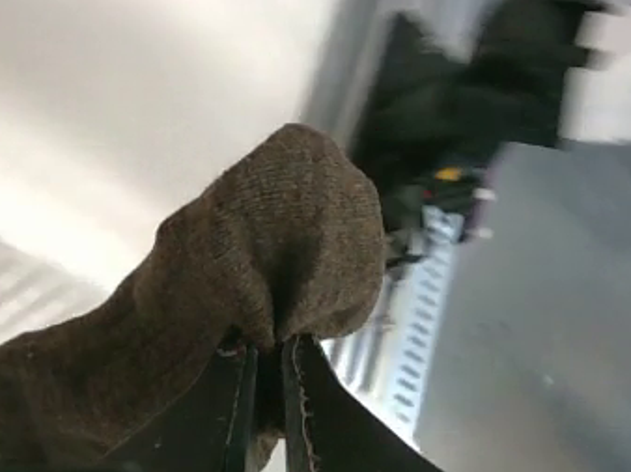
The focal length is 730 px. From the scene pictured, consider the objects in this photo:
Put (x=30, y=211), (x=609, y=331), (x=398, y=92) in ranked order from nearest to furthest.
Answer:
(x=30, y=211) → (x=398, y=92) → (x=609, y=331)

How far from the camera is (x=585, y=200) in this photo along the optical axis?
70.8 centimetres

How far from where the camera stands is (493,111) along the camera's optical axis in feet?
1.364

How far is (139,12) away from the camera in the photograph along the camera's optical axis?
16.04 inches

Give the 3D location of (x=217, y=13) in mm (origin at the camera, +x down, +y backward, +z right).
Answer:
(-136, -447, -61)

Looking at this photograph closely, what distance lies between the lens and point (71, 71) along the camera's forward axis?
37.0 centimetres

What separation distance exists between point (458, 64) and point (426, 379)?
0.700 ft

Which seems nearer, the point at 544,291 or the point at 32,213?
the point at 32,213

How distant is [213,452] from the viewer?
83mm

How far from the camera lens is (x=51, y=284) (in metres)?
0.339

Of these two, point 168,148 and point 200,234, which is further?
point 168,148

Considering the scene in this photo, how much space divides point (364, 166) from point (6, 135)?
0.240 meters

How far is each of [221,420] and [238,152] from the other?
35.2 centimetres

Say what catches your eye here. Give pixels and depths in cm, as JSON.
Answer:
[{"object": "dark brown sock", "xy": [221, 291], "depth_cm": 13.1}]

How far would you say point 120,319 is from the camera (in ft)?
0.491

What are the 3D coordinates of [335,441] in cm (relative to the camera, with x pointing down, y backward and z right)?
(2.5, -8.7, 0.2)

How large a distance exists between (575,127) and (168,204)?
0.748 feet

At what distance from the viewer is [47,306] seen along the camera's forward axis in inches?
13.21
